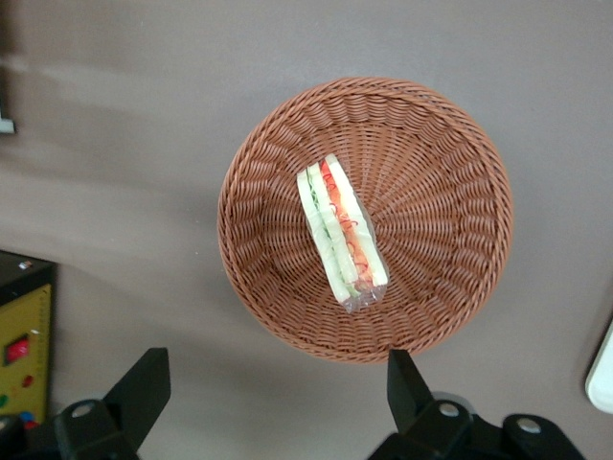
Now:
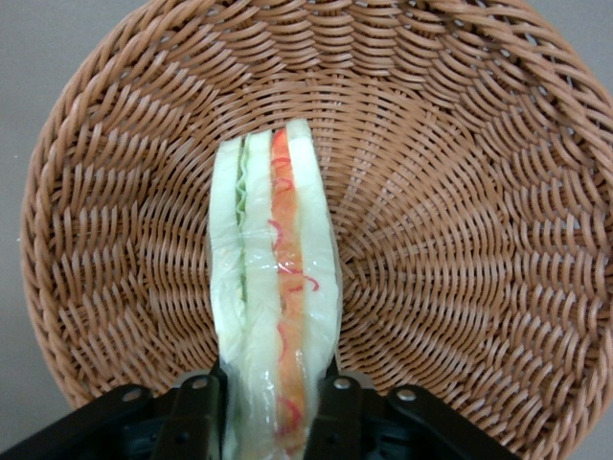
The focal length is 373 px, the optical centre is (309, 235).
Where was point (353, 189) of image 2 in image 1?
[365, 178]
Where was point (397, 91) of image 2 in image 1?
[374, 125]
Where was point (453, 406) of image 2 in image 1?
[447, 276]
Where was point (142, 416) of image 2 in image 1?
on the gripper
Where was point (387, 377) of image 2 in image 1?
[409, 270]
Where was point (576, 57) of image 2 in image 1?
[443, 98]
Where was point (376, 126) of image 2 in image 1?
[368, 145]
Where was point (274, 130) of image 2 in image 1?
[319, 161]
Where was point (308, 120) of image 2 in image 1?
[334, 151]
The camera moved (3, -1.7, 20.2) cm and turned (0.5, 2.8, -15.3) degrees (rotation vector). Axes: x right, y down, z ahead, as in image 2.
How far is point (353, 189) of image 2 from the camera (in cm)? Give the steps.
Match in image 1: (365, 178)
Lens distortion: small
Corrected for the turn = (365, 178) rotated by (-0.5, -2.8, 15.3) degrees = (359, 196)
Shift in y = 196 - 189 = 7 px, too small to triangulate
Depth ≈ 20.7 cm
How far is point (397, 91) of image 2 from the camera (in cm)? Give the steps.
Match in image 1: (374, 125)
Lens distortion: small
Corrected for the turn = (374, 125) rotated by (-0.5, -2.8, 15.3) degrees = (381, 148)
Shift in y = 148 - 91 = 57 px
Pixels from centre = 148 - 235 = -87 px
Depth = (focal length * move down - pixels from centre * move ahead) / shift = (373 * (-1.7) - (-87) * 20.2) / 57 = (-634.1 - (-1757.4)) / 57 = 1123.3 / 57 = 19.7 cm
